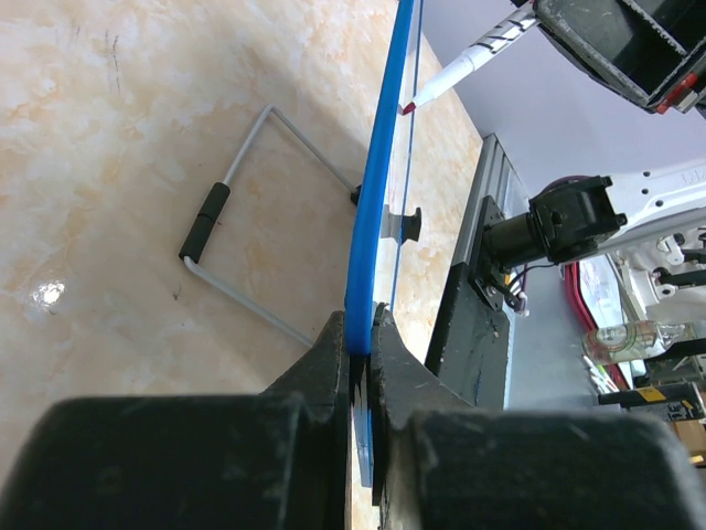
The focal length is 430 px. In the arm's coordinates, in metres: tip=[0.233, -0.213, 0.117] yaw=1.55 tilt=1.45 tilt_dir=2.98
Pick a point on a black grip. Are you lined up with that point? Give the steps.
Black grip: pixel (205, 221)
Spot straight below the gripper: (200, 377)
Gap right in the image ≈ -0.018 m
Gap up in the image ≈ 0.083 m
Image right, in the arm's axes = (cos(yaw), sin(yaw)) = (cos(1.55), sin(1.55)) = (0.021, 1.000)
Image up, in the arm's axes = (-sin(yaw), cos(yaw)) = (-1.000, 0.021)
Move = gap right · image right + gap up · image up = -0.018 · (0.021, 1.000) + 0.083 · (-1.000, 0.021) = (-0.083, -0.016) m
New position = tip + move = (0.233, -0.213) + (-0.083, -0.016) = (0.150, -0.229) m
Length of the move = √((-0.083)² + (-0.016)²) = 0.085 m
Lined up (within 0.02 m)? 0.085 ≥ 0.02, so no
